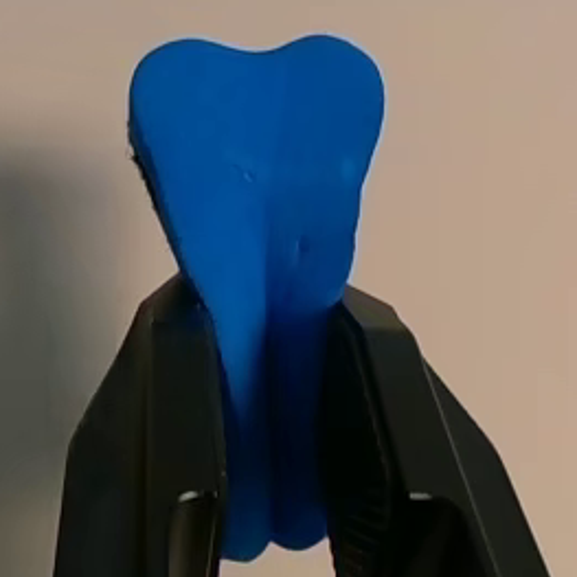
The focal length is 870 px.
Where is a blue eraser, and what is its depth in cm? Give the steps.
Location: (253, 143)
Edges: (256, 51), (256, 553)
Span in the image = 553 − 51 = 502 px
Real span ≈ 7.4 cm
Distance = focal length × real span ÷ span in the image = 870 × 7.4 ÷ 502 = 12.8 cm
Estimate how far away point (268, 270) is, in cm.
12.3
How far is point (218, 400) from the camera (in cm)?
10.4
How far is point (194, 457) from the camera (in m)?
0.09
